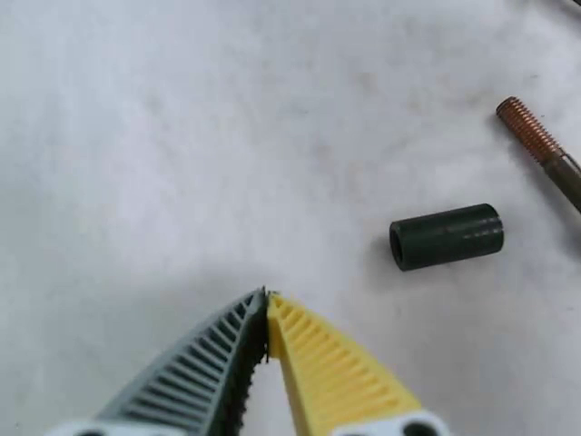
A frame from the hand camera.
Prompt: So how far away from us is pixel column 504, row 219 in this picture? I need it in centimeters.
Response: About 15.2 cm.

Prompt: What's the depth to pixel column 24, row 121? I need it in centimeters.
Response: About 17.2 cm.

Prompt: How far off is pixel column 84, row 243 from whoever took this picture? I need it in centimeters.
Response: About 15.7 cm.

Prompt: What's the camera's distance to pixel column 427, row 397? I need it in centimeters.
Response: About 13.8 cm.

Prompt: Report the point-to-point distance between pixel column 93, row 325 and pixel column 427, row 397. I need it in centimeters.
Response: About 11.9 cm.

